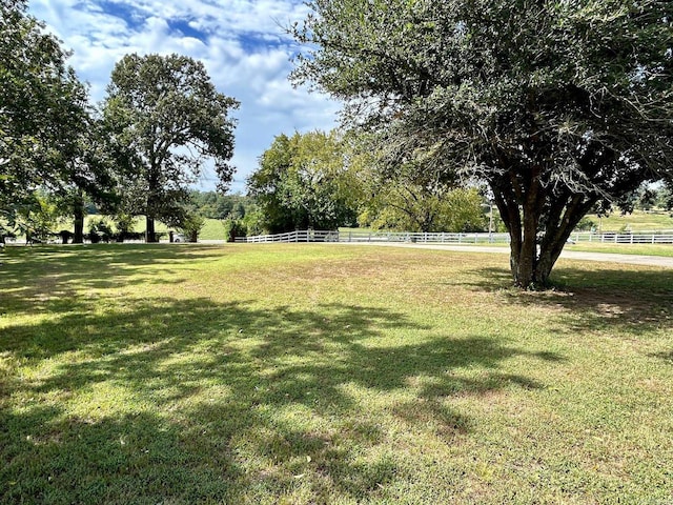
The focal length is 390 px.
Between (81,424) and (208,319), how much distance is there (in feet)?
10.2

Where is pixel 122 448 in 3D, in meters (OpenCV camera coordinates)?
(-1.44, 1.32, 2.62)

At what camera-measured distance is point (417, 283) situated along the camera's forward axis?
9625mm

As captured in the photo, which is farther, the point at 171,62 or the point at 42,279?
the point at 171,62

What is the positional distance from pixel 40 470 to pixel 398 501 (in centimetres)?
216

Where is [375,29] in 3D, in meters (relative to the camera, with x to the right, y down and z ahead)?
(0.66, -3.74, 6.54)

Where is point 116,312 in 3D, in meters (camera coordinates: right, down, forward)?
(-3.60, 0.99, 6.34)

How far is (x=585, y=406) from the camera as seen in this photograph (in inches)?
130

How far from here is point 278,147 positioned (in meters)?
36.8

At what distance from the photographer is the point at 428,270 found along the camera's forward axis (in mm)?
12055

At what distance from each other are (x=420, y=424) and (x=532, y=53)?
5.38m

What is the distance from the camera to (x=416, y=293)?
838cm

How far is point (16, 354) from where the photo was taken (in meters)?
4.36

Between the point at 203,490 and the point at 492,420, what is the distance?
2.16 m

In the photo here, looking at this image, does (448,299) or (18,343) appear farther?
(448,299)

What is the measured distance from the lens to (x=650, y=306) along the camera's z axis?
719 cm

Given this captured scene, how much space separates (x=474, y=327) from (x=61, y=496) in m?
5.06

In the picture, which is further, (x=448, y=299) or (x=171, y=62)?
(x=171, y=62)

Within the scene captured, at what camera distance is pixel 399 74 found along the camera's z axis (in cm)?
705

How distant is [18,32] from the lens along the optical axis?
1408 centimetres

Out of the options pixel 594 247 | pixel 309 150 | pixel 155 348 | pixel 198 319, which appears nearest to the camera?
pixel 155 348

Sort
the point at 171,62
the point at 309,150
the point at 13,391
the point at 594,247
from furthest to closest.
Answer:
the point at 309,150, the point at 171,62, the point at 594,247, the point at 13,391

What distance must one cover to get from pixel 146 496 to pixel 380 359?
2673 mm
